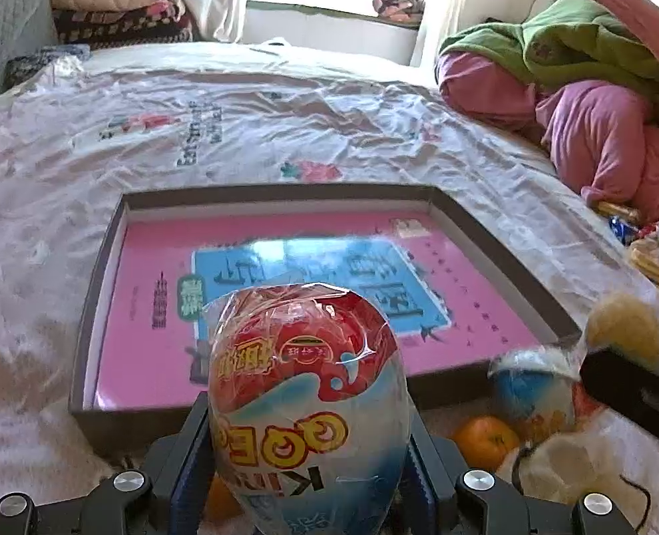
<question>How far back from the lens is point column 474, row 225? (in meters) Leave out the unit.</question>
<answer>0.356</answer>
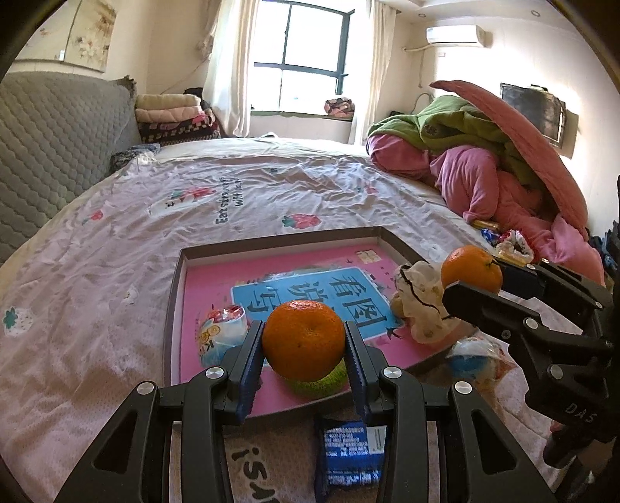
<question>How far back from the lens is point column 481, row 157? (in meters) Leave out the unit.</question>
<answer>0.513</answer>
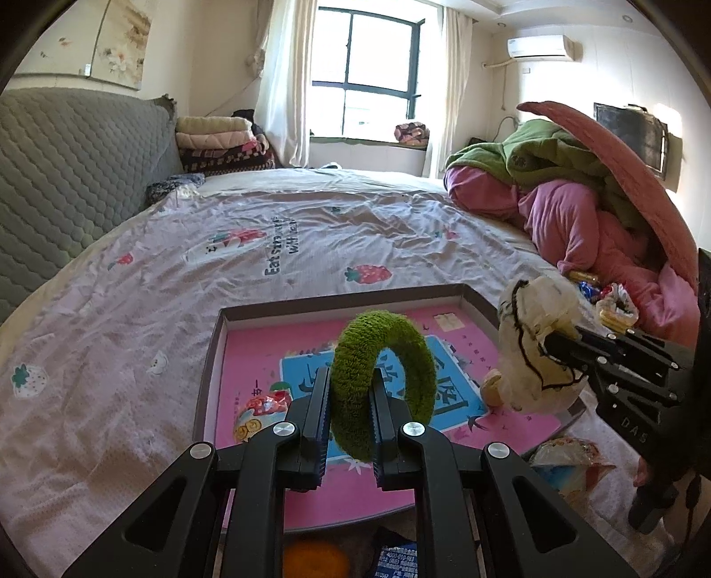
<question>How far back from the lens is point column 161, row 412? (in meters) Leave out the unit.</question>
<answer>0.182</answer>
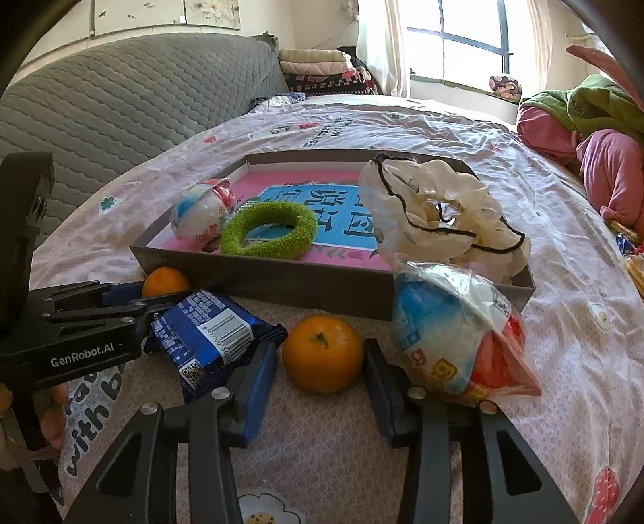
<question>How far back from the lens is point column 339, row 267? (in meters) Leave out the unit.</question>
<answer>0.121</answer>
